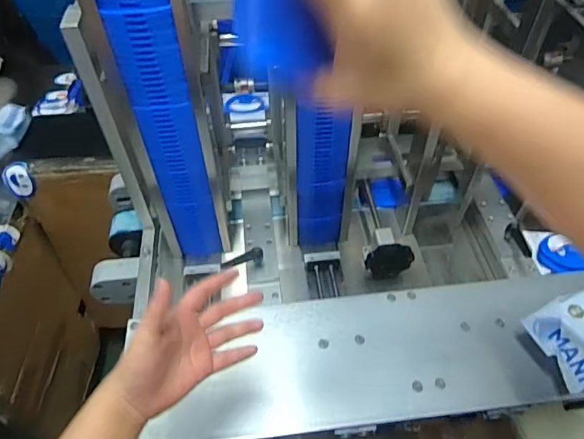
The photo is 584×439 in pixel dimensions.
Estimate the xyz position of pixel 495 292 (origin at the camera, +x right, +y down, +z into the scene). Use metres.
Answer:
(0.301, 0.107, 0.682)

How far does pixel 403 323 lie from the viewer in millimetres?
638

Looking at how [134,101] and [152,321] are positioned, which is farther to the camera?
[134,101]

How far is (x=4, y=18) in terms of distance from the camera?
4.886 feet

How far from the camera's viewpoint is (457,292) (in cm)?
67.6

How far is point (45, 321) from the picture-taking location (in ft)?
3.838

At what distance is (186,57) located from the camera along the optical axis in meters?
0.513

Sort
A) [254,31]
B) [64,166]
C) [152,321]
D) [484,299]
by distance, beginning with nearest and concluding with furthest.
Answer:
[254,31] → [152,321] → [484,299] → [64,166]

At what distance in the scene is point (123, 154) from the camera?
645 millimetres

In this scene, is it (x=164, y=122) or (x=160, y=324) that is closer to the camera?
(x=160, y=324)

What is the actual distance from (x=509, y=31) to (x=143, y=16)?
45.8 cm

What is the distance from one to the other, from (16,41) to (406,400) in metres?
1.651

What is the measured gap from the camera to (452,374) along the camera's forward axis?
0.590m

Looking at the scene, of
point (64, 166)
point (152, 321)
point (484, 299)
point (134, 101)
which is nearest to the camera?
point (152, 321)

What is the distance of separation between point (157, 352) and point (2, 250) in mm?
856

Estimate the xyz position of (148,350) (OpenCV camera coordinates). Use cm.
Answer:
(-12.2, 11.1, 38.8)

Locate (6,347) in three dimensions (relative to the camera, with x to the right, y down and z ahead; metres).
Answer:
(-0.640, 0.287, 1.022)

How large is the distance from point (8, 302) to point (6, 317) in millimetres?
33

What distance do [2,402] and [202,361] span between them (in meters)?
0.827

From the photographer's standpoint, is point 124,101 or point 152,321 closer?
point 152,321

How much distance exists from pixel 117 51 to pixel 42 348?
3.089 ft

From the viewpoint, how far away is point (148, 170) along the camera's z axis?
63.8 cm

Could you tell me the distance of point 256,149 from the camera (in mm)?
848
